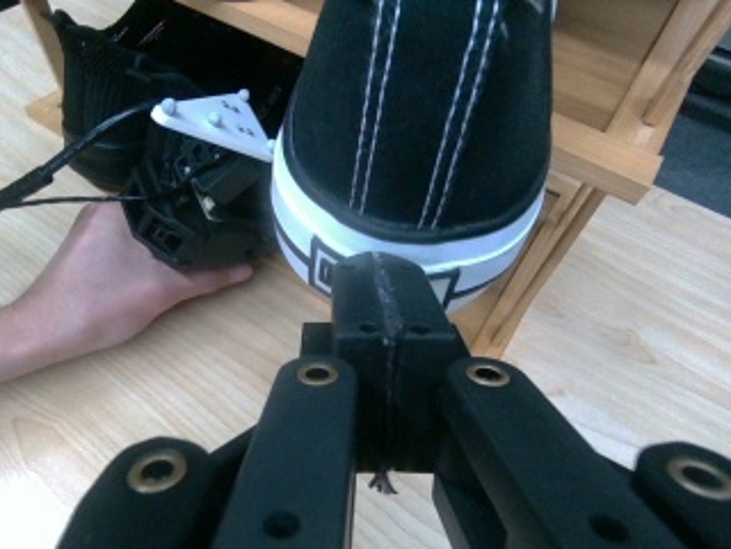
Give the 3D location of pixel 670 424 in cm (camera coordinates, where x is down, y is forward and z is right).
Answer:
(9.7, 33.7, 19.6)

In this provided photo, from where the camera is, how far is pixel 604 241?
0.424 metres

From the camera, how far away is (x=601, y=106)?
210 millimetres

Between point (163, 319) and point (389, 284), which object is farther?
point (163, 319)

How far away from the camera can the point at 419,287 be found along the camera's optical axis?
0.098 metres

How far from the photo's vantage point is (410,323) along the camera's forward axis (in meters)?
0.084

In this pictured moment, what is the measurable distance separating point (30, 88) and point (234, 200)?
34.8cm

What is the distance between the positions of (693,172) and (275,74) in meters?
1.485

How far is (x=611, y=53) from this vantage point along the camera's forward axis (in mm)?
236

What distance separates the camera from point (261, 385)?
31.4 centimetres

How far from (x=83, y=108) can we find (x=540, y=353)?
36.6 centimetres

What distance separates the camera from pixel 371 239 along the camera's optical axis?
130 mm

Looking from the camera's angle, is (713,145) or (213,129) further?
(713,145)

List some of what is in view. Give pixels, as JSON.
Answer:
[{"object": "white heel band", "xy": [407, 250]}]

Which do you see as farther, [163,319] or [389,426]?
[163,319]

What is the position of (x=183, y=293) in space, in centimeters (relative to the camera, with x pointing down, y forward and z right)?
(1.2, 29.6, -11.1)

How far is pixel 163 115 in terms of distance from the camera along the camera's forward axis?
0.204m

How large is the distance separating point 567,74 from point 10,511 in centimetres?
35.7
